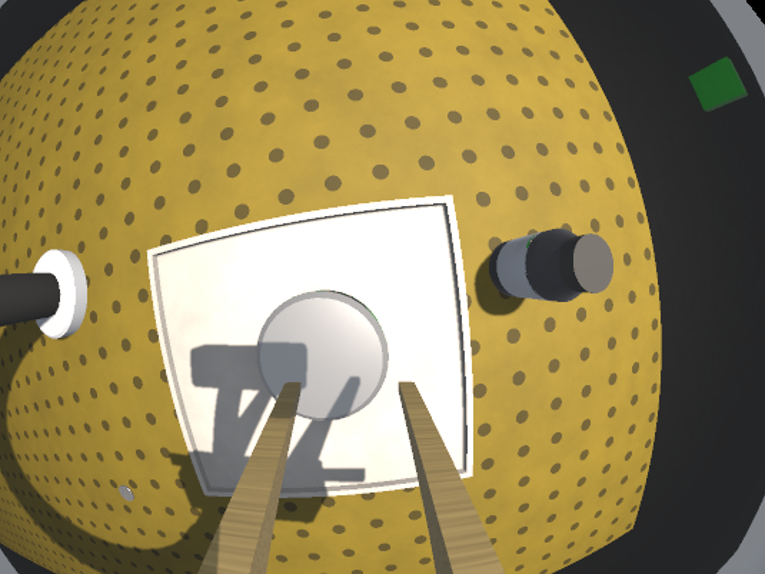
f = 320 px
Tool tip moves 9 centimeters along its heading. Still short of the can afterwards? (Y/N)
N
the coin less than 20 centimeters from the end effector fingertips
(Y/N)
N
What does the arm have to do, in the gripper's frame, to bring its fingertips to the tray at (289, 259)?
left 4.2 centimeters / up 3.0 centimeters / forward 11.9 centimeters
Verify: TCP axis passes within 1 centimeter of the can. (Y/N)
N
Is the point at (556, 324) inside 50 centimeters of the manipulator's finger tips? (Y/N)
Y
Which way and how far, horizontally and vertically, to line the fingers up with the bottle?
right 10.7 centimeters / up 4.4 centimeters
From the jaws, how far left or right is the point at (195, 377)?
left 12.5 centimeters
